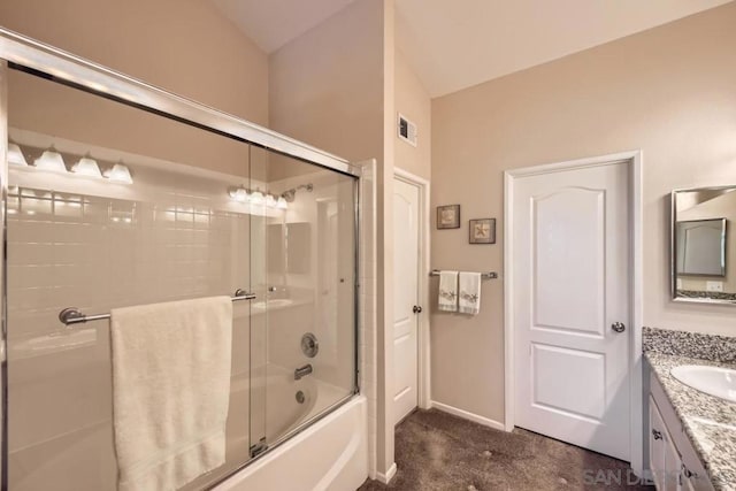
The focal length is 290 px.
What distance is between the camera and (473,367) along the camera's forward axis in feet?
7.95

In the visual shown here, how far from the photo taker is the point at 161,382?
1054mm

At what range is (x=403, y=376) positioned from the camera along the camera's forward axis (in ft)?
8.10

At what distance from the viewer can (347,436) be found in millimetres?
1681

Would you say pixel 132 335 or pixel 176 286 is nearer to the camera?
pixel 132 335

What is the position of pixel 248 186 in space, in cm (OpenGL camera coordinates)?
(-87, 43, -215)

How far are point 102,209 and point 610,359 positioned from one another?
10.6 ft

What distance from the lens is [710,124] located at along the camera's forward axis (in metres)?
1.68

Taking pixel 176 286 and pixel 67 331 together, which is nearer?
pixel 67 331

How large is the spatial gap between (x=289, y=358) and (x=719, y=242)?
105 inches

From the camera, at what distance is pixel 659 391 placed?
1.55m

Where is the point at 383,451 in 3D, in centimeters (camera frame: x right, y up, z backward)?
(9, -126, -179)

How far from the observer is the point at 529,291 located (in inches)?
88.4

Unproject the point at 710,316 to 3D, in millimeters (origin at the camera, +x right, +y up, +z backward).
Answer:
(1957, -408, -1676)

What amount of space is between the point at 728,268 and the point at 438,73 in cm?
223

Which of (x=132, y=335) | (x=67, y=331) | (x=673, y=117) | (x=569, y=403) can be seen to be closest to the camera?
(x=132, y=335)

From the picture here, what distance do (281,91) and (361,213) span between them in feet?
4.36

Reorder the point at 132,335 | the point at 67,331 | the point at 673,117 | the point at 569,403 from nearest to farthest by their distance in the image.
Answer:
the point at 132,335, the point at 67,331, the point at 673,117, the point at 569,403

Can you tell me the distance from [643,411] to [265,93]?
3.52 meters

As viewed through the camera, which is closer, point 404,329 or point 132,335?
point 132,335

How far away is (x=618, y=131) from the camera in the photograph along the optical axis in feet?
6.28

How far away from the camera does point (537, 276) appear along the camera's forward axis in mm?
2215

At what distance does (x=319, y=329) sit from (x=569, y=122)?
89.9 inches
